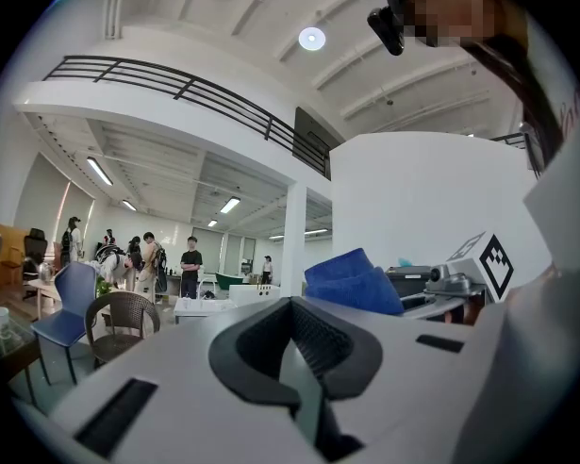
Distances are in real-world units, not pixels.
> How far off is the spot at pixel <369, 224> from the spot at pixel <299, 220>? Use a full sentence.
The distance separating the spot at pixel <299, 220> and the spot at pixel <369, 224> is roughly 3.9 ft.
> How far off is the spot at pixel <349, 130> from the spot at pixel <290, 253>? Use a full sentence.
The distance separating the spot at pixel <290, 253> and the spot at pixel <349, 130> is roughly 16.0 ft.
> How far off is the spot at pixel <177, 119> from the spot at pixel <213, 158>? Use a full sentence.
The distance separating the spot at pixel <213, 158> and the spot at pixel <177, 119> is roughly 3.0 ft.
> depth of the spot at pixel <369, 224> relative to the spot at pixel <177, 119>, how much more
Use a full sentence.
Subtracting the depth of the spot at pixel <177, 119> from that of the spot at pixel <369, 224> gives 3.6 ft.
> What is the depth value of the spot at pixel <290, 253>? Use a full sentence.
Along the camera's viewing axis, the spot at pixel <290, 253> is 6.6 ft out.
